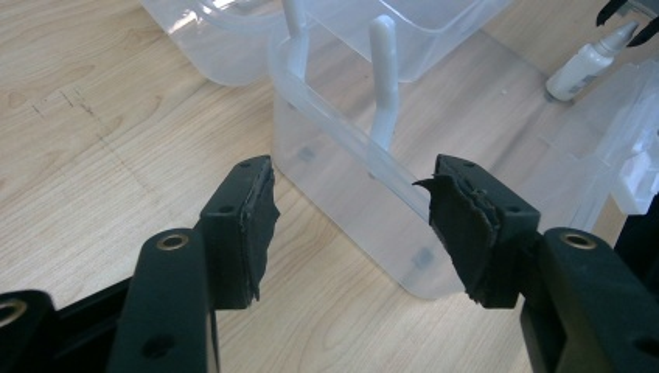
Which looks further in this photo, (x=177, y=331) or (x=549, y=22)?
(x=549, y=22)

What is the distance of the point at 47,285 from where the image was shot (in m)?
0.198

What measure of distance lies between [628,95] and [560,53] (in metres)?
0.196

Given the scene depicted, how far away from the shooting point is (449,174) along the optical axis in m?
0.100

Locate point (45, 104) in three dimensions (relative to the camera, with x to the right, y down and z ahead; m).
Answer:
(-0.212, -0.061, 0.249)

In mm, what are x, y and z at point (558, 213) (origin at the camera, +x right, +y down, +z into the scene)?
(132, 15, 192)

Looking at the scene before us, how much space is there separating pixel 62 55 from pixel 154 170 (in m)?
0.135

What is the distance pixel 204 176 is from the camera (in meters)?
0.246

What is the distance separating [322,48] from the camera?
1.072 feet

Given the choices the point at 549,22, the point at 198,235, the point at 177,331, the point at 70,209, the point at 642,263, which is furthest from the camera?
the point at 549,22

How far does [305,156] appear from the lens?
251 mm

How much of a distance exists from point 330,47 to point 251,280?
0.969 feet

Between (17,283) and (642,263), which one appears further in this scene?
(642,263)

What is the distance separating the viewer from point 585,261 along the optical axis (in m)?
0.064

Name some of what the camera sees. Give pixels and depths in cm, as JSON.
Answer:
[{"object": "bottle", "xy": [582, 66], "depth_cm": 32.0}]

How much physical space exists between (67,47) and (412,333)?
0.349 m

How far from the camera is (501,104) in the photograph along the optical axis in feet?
1.113

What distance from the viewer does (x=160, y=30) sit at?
0.304 m
